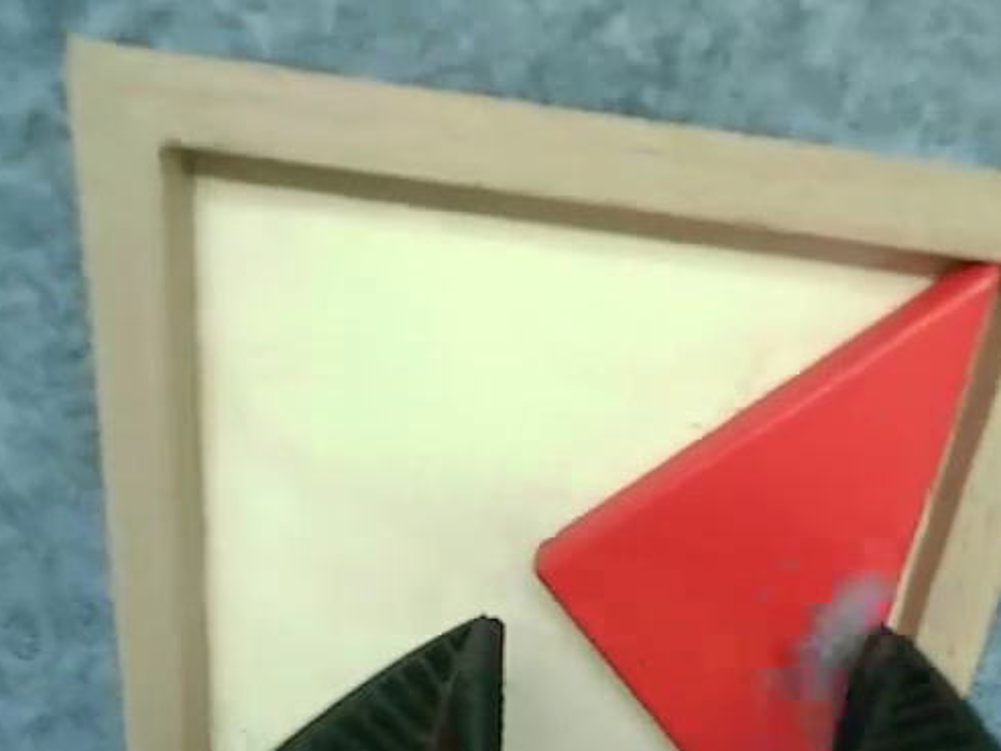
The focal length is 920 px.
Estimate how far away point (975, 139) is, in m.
0.111
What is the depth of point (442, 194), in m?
0.113
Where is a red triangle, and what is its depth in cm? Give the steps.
Location: (694, 579)
Endpoints: (631, 485), (898, 575)
Apparent size = √((898 − 631)² + (575 − 485)²) = 282 px
Actual size ≈ 3.8 cm
Depth = focal length × actual size / apparent size = 920 × 3.8 / 282 = 12.4 cm
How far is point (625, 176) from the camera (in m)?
0.107
